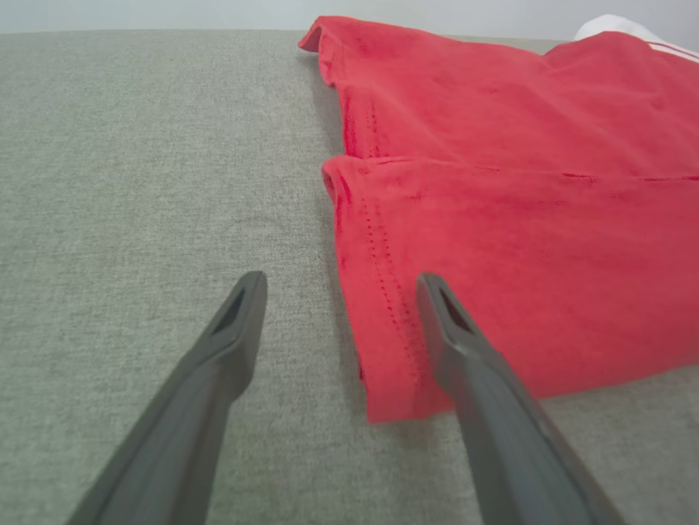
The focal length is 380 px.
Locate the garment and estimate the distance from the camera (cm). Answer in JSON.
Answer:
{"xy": [567, 234], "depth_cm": 14.6}

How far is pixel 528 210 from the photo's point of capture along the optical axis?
151mm

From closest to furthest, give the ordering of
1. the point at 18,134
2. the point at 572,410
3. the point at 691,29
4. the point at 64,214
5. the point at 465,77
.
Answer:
the point at 572,410, the point at 64,214, the point at 18,134, the point at 465,77, the point at 691,29

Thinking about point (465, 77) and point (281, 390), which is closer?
point (281, 390)

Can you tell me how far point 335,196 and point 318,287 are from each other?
3.3 centimetres

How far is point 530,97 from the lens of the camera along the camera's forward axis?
0.708ft

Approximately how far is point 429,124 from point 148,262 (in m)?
0.146

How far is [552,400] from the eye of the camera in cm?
11.8

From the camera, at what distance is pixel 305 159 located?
171 millimetres

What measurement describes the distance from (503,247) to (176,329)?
11.7 cm

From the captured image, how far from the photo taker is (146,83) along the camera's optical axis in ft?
0.680

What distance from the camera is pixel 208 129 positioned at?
180 millimetres

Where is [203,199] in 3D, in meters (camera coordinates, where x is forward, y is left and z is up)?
(0.149, 0.059, 0.026)

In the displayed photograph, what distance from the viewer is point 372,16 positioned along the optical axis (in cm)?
47.7

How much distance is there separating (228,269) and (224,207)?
31 mm

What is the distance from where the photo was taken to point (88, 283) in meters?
0.122

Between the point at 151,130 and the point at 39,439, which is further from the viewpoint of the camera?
the point at 151,130

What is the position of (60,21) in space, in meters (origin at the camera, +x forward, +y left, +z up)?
(0.408, 0.338, 0.284)
